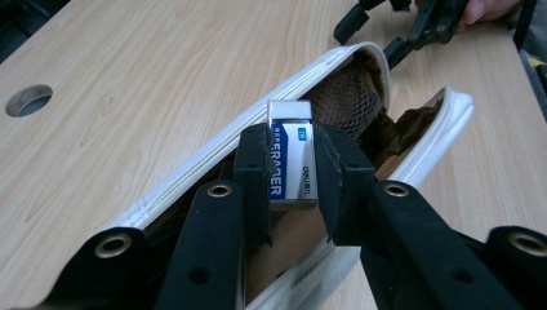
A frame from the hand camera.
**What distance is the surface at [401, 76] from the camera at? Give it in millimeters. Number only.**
291

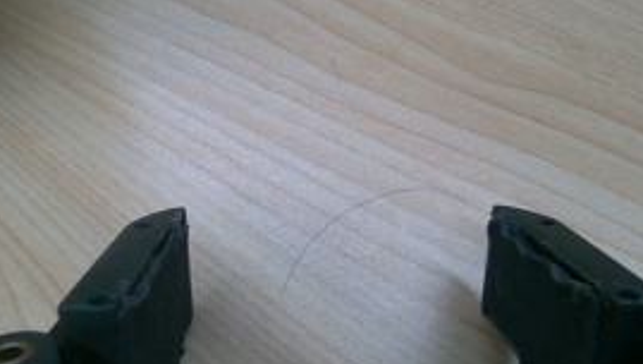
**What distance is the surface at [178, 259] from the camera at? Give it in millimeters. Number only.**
82

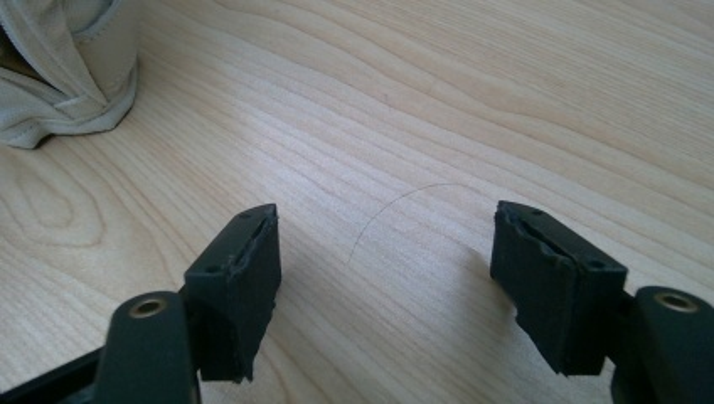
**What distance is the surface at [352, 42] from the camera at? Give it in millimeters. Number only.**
165

